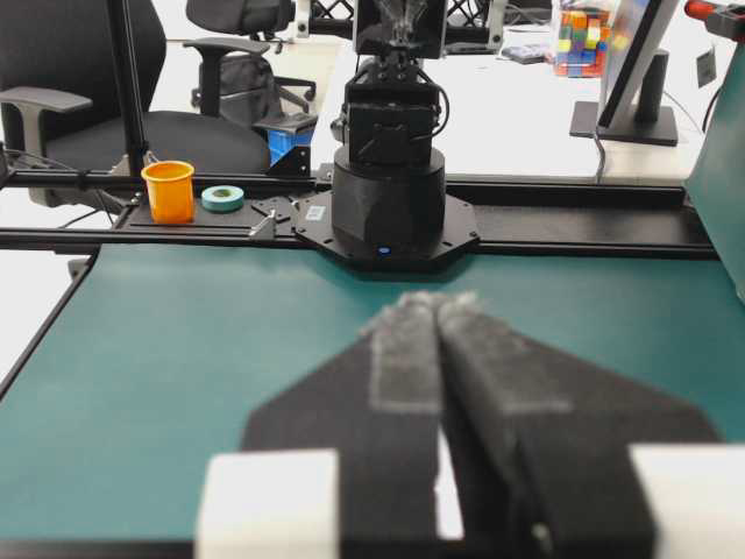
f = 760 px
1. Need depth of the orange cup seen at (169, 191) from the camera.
~79.8 cm.
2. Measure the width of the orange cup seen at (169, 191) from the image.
~4.8 cm.
